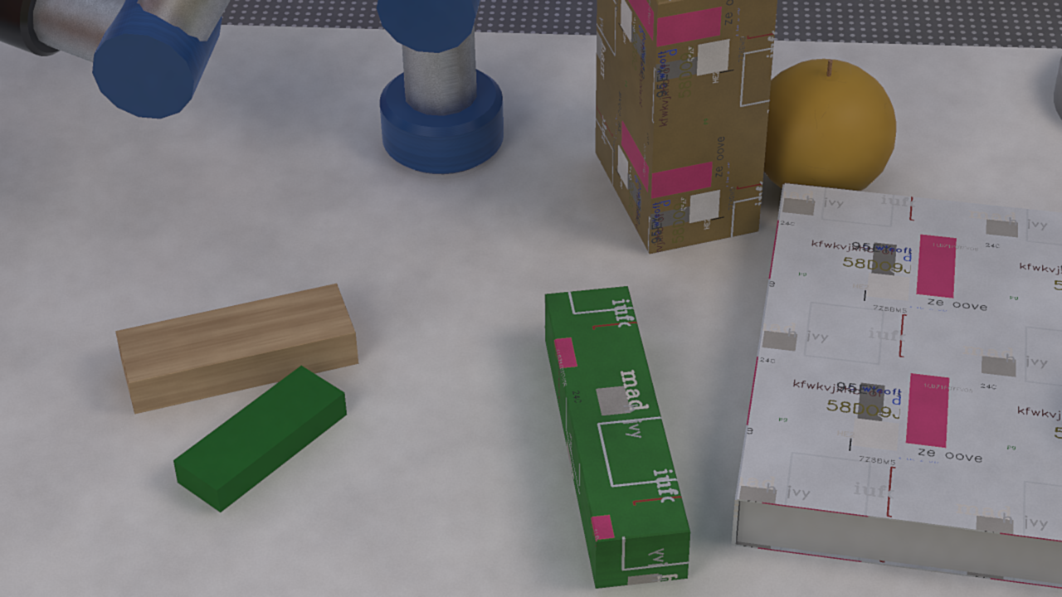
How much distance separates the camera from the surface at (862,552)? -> 38.9 inches
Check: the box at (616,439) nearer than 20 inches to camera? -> nope
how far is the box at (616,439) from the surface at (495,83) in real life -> 12.2 inches
